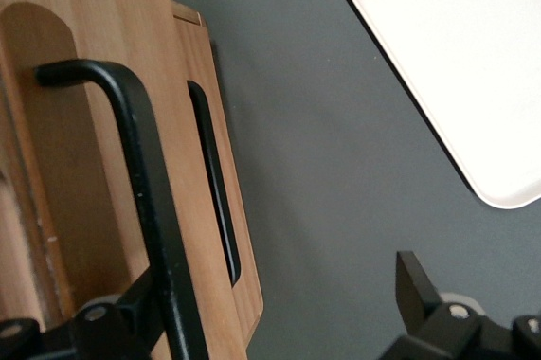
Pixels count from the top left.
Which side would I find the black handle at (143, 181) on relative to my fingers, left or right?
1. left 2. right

1. left

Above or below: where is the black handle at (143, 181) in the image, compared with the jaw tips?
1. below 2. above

2. above

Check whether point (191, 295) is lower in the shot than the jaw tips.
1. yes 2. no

1. yes

